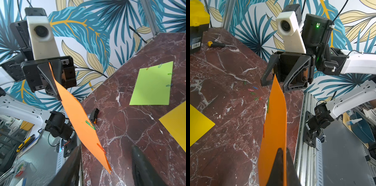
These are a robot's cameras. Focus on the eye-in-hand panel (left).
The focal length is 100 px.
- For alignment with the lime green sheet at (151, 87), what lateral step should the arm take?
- right by 0.186 metres
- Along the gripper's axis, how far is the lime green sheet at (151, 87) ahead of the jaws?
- 0.334 metres
